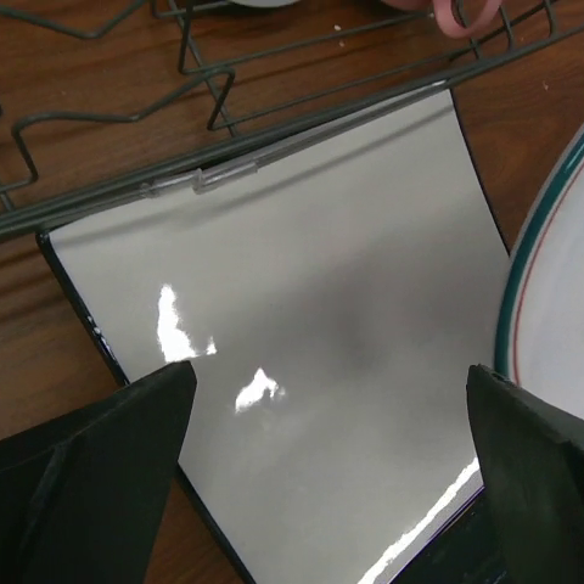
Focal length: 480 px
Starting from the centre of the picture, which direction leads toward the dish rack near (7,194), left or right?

left

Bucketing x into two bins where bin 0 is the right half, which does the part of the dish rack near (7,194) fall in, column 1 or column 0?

column 1

